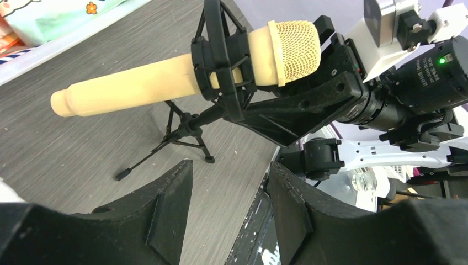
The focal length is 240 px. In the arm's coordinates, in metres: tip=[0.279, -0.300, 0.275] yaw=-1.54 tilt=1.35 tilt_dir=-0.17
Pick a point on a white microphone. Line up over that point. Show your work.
White microphone: pixel (283, 42)
Spot straight below the gripper: (111, 201)
Gap right in the picture ≈ 0.015 m
Gap up in the picture ≈ 0.080 m
Picture right, in the arm's axes = (cos(yaw), sin(yaw)) = (cos(-1.54), sin(-1.54)) = (0.031, -1.000)
Picture up, in the arm's axes = (-sin(yaw), cos(yaw)) = (1.000, 0.031)
Move = gap right · picture right + gap up · picture up = 0.015 · (0.031, -1.000) + 0.080 · (1.000, 0.031) = (0.080, -0.013) m
Goal = tip + move = (0.279, -0.300) + (0.080, -0.013) = (0.359, -0.313) m
Distance to move = √(0.080² + (-0.013)²) = 0.081 m
Already lined up (within 0.02 m)? 0.081 ≥ 0.02, so no
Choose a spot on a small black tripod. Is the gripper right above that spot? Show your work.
Small black tripod: pixel (192, 121)
Spot straight below the gripper: (111, 201)
Gap right in the picture ≈ 0.053 m
Gap up in the picture ≈ 0.099 m
Picture right, in the arm's axes = (cos(yaw), sin(yaw)) = (cos(-1.54), sin(-1.54)) = (0.031, -1.000)
Picture up, in the arm's axes = (-sin(yaw), cos(yaw)) = (1.000, 0.031)
Move = gap right · picture right + gap up · picture up = 0.053 · (0.031, -1.000) + 0.099 · (1.000, 0.031) = (0.101, -0.050) m
Goal = tip + move = (0.279, -0.300) + (0.101, -0.050) = (0.380, -0.350) m
Distance to move = √(0.101² + (-0.050)²) = 0.113 m
Lined up (within 0.02 m)? 0.113 ≥ 0.02, so no
